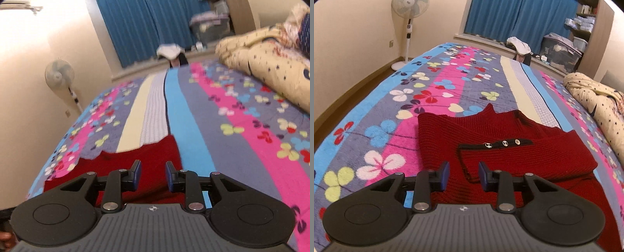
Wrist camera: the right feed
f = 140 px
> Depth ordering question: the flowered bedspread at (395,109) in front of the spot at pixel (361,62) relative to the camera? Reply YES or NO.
YES
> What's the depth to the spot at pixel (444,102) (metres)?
0.399 metres
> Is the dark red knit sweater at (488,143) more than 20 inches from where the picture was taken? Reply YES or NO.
NO
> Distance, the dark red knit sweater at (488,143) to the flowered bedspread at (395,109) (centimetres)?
23.7 centimetres
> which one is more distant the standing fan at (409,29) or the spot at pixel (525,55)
the spot at pixel (525,55)
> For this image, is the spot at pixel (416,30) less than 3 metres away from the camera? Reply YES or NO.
YES
